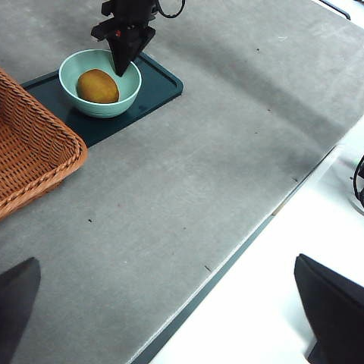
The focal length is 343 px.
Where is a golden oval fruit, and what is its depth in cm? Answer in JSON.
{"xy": [97, 86], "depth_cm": 51.4}
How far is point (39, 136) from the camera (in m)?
0.454
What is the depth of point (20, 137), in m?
0.475
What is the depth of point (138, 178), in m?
0.487
